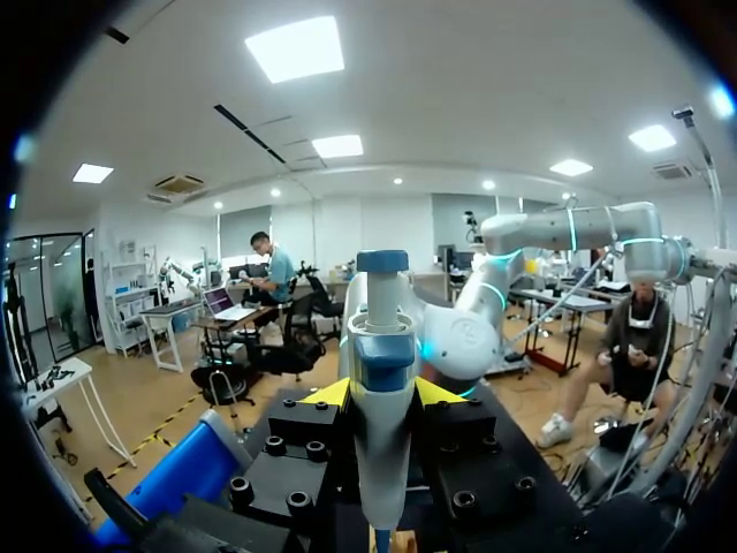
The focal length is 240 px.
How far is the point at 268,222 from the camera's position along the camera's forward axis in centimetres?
520.3

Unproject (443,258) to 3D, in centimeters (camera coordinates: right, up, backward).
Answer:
(138.0, 63.5, -517.2)

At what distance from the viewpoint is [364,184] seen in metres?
4.436

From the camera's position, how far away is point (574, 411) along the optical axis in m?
1.274

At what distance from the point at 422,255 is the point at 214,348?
14.596 feet

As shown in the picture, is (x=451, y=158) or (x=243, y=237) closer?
(x=451, y=158)

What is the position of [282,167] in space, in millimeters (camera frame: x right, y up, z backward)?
(-1518, 1872, -3261)

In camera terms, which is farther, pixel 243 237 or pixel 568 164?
pixel 243 237

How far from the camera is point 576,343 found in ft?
5.978

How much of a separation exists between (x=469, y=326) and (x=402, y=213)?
523.7cm

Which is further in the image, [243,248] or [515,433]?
[243,248]

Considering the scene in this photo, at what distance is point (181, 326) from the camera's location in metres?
3.590

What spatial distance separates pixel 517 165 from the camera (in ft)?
10.606

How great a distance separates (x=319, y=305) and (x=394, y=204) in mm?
3236

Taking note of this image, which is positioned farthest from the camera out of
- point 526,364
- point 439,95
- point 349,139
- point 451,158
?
point 451,158

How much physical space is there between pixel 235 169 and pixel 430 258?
4286 mm

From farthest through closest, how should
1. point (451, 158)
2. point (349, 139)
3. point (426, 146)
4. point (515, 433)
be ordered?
point (451, 158), point (426, 146), point (349, 139), point (515, 433)

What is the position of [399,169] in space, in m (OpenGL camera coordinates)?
(0.304, 1.921, -3.652)

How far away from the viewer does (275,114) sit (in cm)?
176.3

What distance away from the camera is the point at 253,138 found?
212.2cm

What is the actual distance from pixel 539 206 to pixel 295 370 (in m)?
6.674

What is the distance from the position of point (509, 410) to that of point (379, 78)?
2.832m

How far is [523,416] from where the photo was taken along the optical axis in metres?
1.420
